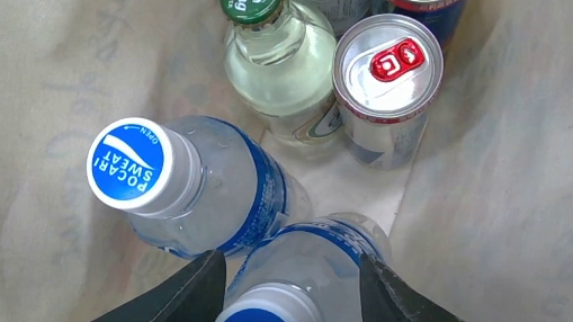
Figure out the distance from the fingertips to the green-capped bottle. (in meters) A rough figure will do.
Answer:
Approximately 0.10 m.
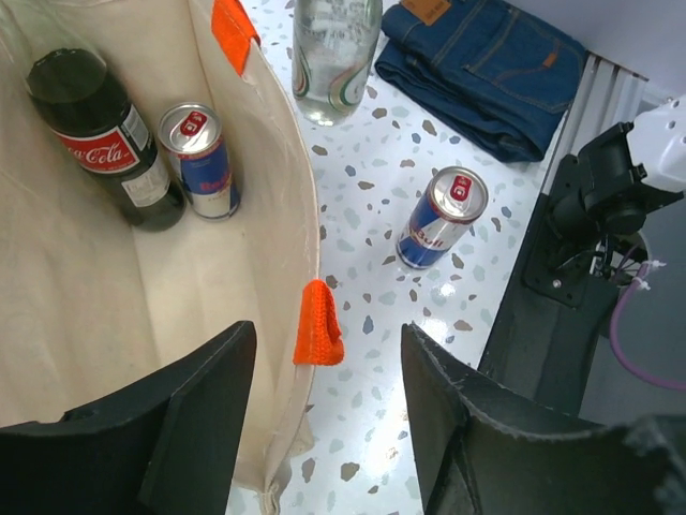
Figure out the distance from the fingertips to the bottle at (77, 96). (in meters) A rough figure will do.
Answer:
Approximately 0.25 m.
